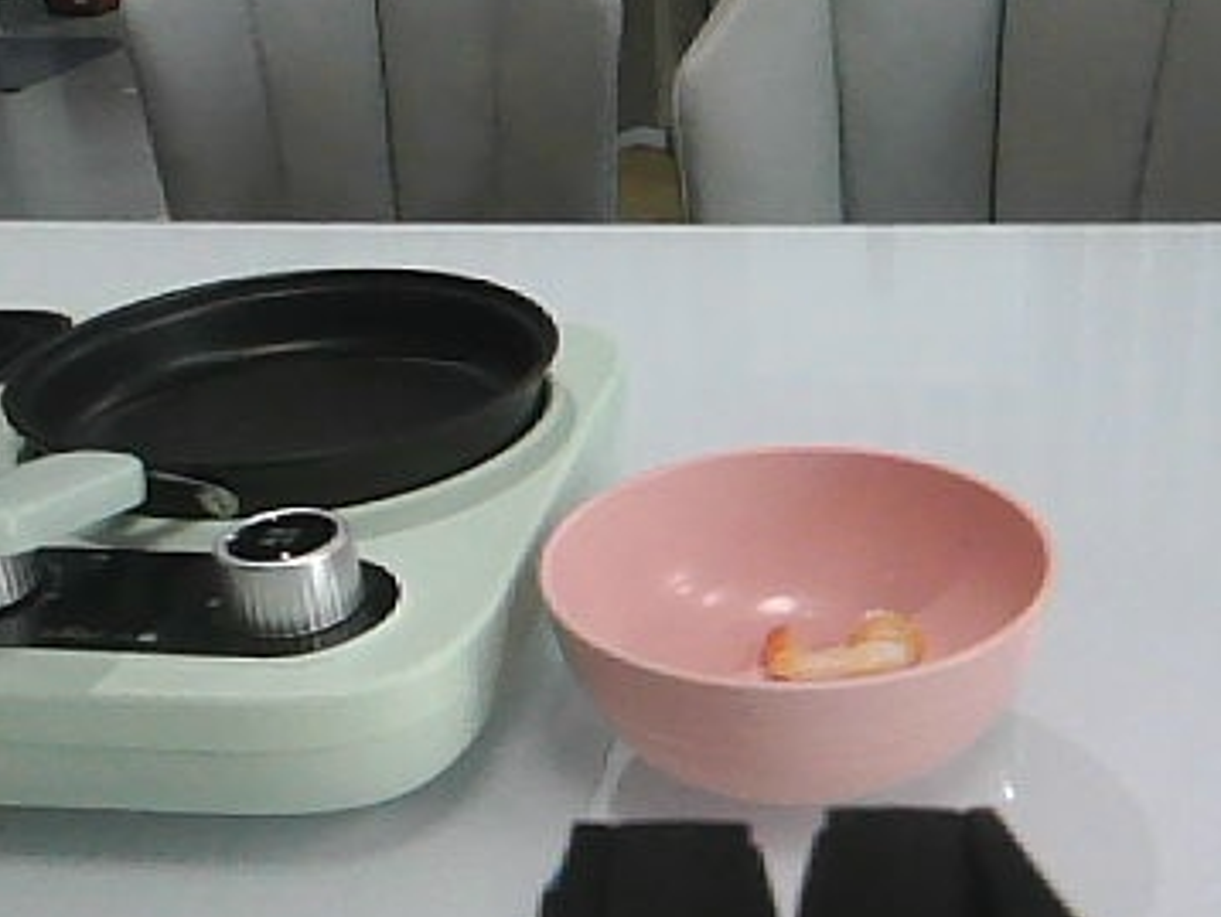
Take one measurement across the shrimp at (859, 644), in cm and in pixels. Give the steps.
Actual size ≈ 4.4 cm
Endpoints: (762, 661), (923, 634)
Apparent size = √((923 - 762)² + (661 - 634)²) = 163 px
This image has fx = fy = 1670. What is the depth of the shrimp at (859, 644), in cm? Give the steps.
Depth = focal length · actual size / apparent size = 1670 · 4.4 / 163 = 45.1 cm
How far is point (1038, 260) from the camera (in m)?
0.837
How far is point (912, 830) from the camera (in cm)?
11.1
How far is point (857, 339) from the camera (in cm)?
74.4
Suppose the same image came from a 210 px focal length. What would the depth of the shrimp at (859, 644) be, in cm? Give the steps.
Depth = focal length · actual size / apparent size = 210 · 4.4 / 163 = 5.7 cm
